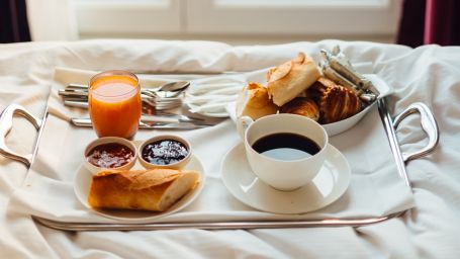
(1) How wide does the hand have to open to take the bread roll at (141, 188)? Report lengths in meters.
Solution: 0.047
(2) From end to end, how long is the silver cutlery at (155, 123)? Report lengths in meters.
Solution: 0.197
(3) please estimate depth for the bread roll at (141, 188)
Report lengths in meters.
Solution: 1.107
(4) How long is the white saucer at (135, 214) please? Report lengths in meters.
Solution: 0.149
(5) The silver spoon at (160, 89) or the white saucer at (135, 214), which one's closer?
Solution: white saucer
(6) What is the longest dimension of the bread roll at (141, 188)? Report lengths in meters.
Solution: 0.127
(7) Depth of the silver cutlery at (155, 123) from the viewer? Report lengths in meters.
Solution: 1.283
